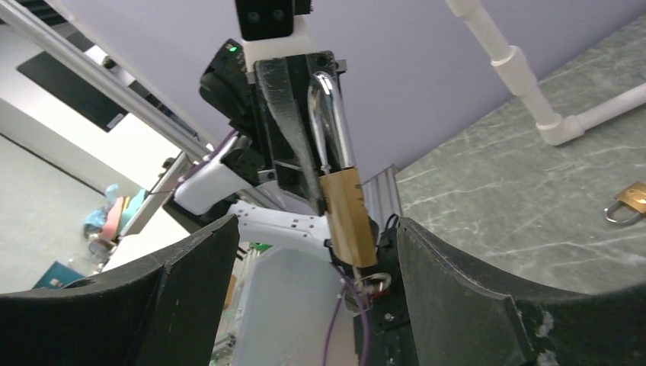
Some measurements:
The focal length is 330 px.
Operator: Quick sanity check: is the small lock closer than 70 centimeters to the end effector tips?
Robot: yes
